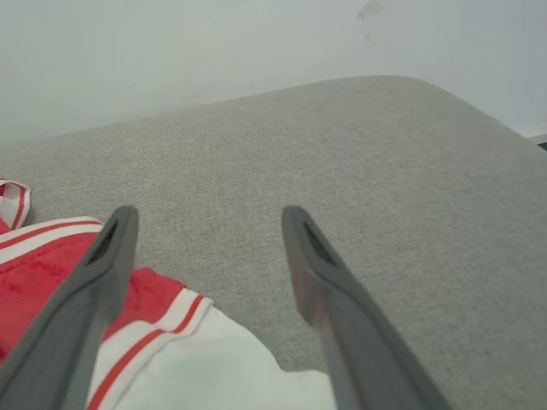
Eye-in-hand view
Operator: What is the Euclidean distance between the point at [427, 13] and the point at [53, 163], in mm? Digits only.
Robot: 576
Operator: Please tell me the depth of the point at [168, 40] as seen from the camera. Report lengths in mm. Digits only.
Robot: 489
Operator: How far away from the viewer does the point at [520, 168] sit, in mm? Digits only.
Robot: 289
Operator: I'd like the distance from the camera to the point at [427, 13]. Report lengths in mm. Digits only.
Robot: 585
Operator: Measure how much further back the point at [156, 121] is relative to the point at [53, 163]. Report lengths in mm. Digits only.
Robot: 67
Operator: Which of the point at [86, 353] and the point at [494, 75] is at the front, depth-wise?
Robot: point at [86, 353]
